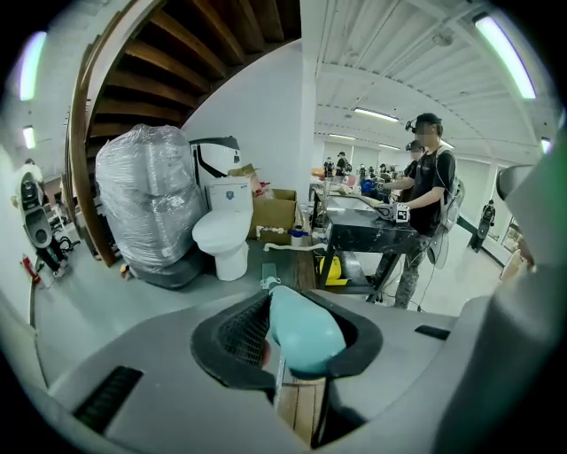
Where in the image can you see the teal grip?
[306, 330]

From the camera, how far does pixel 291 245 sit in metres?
1.733

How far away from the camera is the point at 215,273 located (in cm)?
123.3

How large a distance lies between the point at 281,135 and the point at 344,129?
5.522 metres

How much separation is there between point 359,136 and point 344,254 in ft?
23.453

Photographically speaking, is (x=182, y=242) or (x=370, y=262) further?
(x=370, y=262)

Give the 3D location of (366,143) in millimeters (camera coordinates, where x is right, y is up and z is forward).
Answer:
(4348, 4292, 5722)

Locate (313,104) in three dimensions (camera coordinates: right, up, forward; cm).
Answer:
(65.3, 262.2, 228.9)

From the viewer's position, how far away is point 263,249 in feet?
5.390

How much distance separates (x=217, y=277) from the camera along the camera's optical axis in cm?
119.3

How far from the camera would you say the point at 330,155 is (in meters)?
6.270

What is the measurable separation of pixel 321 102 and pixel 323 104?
0.515 feet

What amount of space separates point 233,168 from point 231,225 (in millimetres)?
969

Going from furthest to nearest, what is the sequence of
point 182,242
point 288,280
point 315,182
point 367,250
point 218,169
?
point 315,182 → point 218,169 → point 288,280 → point 182,242 → point 367,250

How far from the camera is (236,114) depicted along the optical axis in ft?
5.325

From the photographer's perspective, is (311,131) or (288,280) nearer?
(288,280)

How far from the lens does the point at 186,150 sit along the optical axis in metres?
0.932

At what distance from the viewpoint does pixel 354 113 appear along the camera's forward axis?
12.129 feet
